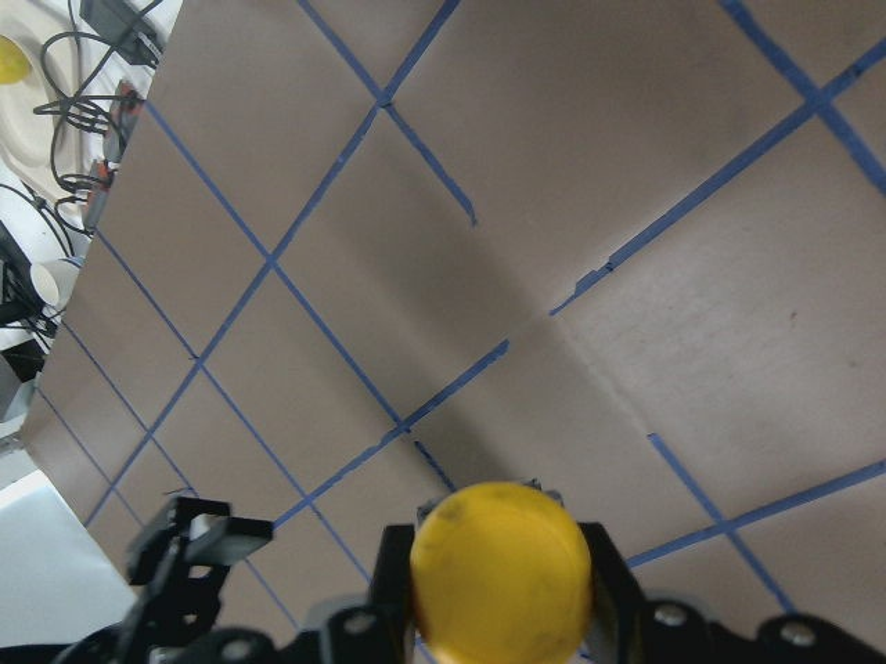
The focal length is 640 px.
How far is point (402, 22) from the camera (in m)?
0.534
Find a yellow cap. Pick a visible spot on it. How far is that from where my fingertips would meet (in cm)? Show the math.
Where the fingertips would meet: pixel (493, 563), depth: about 16.0 cm
Yellow cap: pixel (500, 560), depth: about 13.4 cm
Ahead = object depth - fingertip depth = 13.4 - 16.0 = -2.6 cm
Right of the fingertips: about 0.0 cm
Down from the fingertips: about -1.0 cm
Total distance = sqrt(ahead^2 + right^2 + down^2) = sqrt((-2.6)^2 + 0.0^2 + (-1.0)^2) = 2.8 cm
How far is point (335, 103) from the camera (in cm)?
59.9
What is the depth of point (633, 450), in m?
0.575
